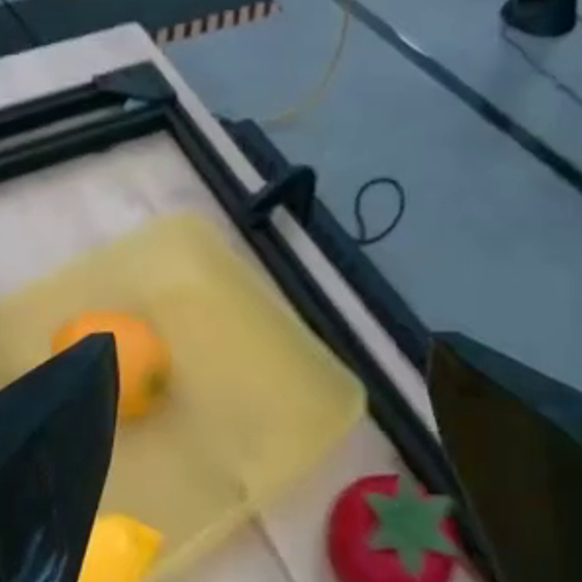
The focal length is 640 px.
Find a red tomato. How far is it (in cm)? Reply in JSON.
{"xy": [371, 573], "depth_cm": 30.2}
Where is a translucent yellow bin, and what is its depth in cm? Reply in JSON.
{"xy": [267, 398], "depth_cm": 41.7}
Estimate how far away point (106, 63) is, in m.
0.659
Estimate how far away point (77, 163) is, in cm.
56.4
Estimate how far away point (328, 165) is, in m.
1.817
